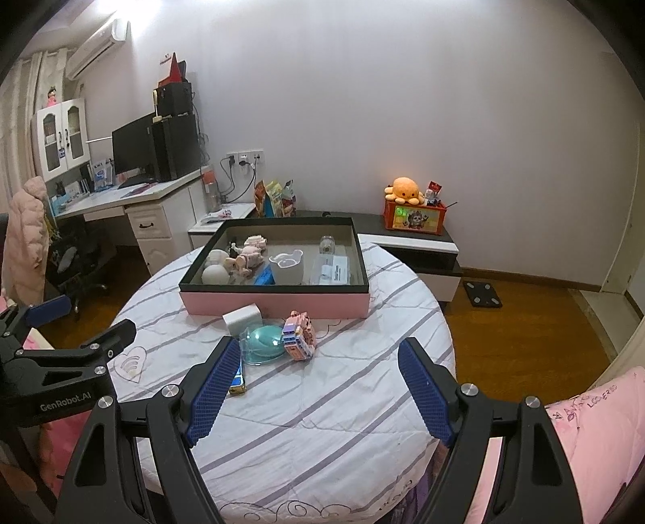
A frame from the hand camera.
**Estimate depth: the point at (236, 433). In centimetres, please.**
The point at (236, 433) appears at a camera distance of 21.1 cm.

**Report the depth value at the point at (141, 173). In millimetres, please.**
The z-distance from the camera to the point at (141, 173) is 1370 mm.

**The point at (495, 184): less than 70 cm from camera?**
No

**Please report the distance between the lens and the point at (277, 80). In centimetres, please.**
The point at (277, 80) has a depth from the camera of 104.4 cm.

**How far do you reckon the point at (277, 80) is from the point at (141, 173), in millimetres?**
A string stretched from the point at (277, 80) to the point at (141, 173) would measure 1170 mm.

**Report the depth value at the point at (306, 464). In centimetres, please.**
From the lens, the point at (306, 464) is about 18.6 cm away.

